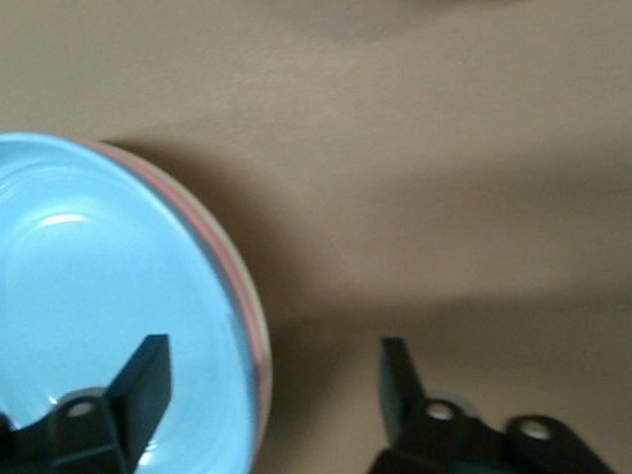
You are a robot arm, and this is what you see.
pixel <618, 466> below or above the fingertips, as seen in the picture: below
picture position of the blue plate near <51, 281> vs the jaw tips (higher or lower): higher
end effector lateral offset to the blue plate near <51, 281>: left 118 millimeters
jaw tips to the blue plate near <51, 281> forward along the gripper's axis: 84 millimeters
